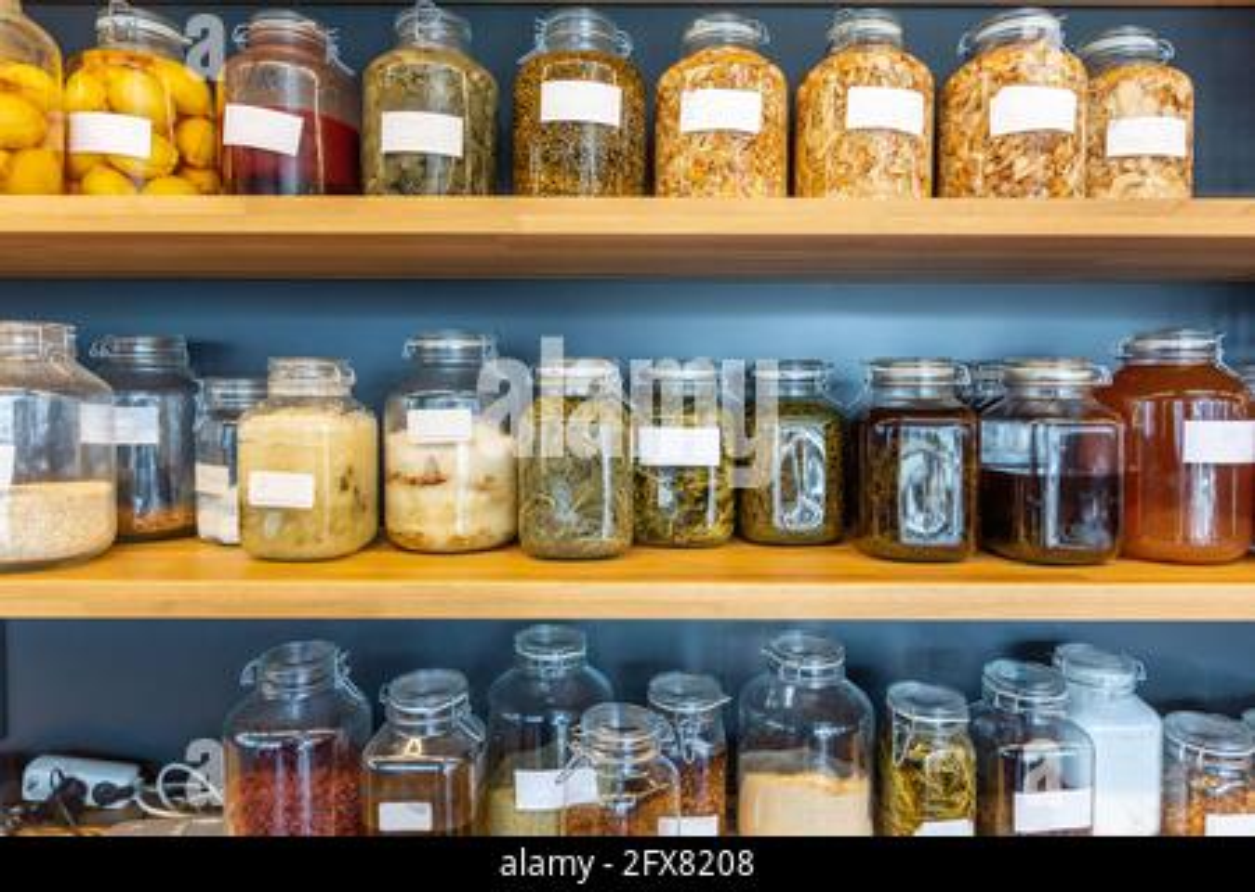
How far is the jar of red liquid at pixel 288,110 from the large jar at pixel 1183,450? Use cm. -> ~100.8cm
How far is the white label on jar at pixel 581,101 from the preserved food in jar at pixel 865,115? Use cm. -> ~29.3cm
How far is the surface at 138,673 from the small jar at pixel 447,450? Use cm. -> ~62.7cm
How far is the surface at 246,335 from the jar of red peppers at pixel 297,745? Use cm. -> ~52.5cm
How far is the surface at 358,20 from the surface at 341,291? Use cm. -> ~35.1cm
